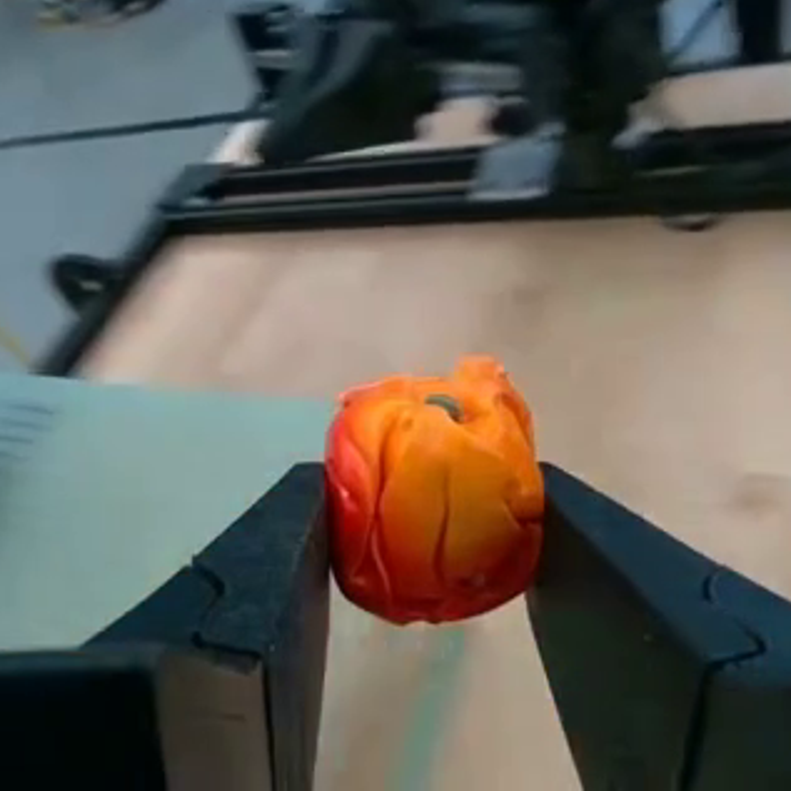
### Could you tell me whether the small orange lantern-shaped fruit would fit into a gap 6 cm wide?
yes

